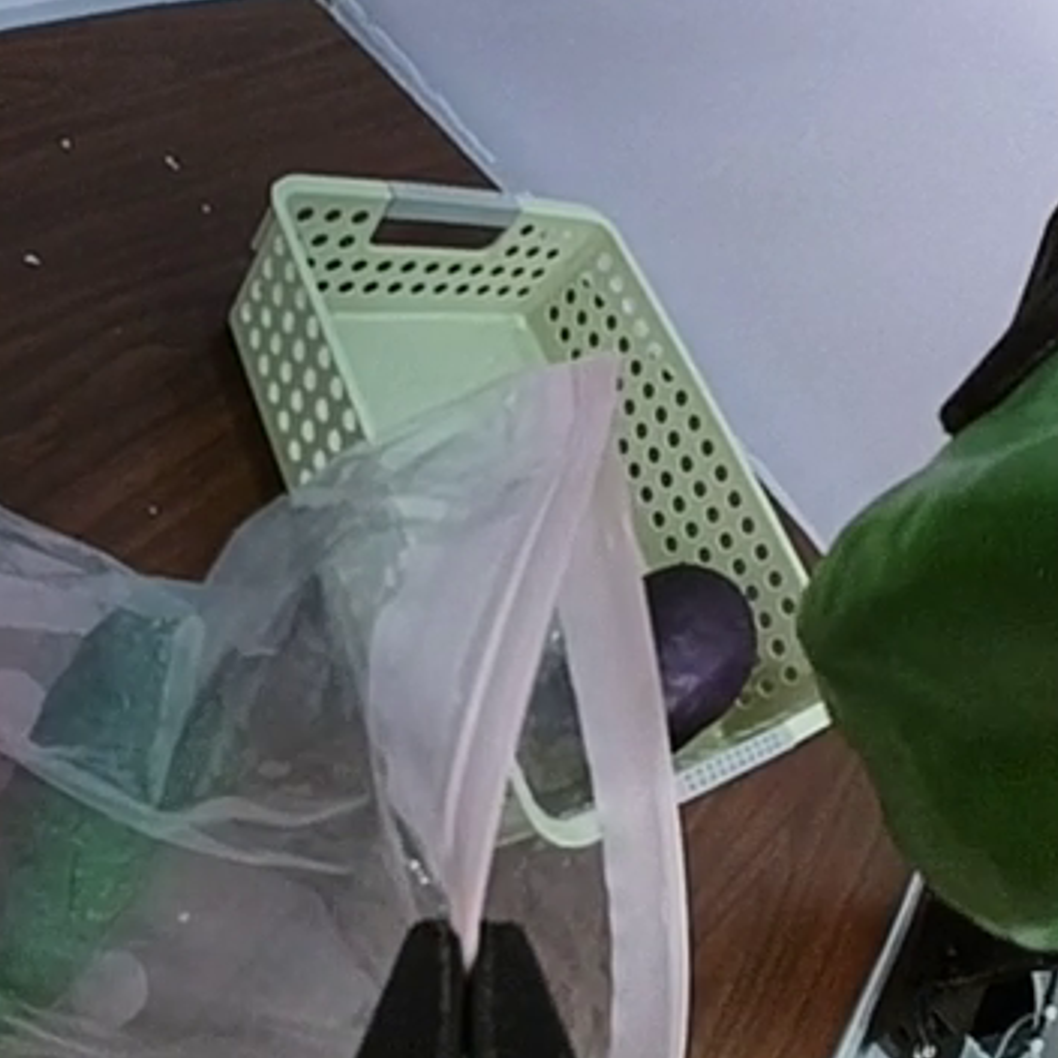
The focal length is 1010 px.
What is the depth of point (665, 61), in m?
0.61
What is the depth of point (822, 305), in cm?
61.7
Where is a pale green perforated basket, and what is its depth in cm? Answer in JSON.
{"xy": [419, 335], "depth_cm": 53.1}
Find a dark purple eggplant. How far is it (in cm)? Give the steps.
Position in the image: (701, 608)
Edges: (693, 565), (718, 717)
Span in the image = √((718 - 693)² + (717 - 565)²) = 154 px
True span ≈ 6.8 cm
Depth = focal length × true span / span in the image = 1010 × 6.8 / 154 = 44.6 cm
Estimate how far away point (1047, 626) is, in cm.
8.2
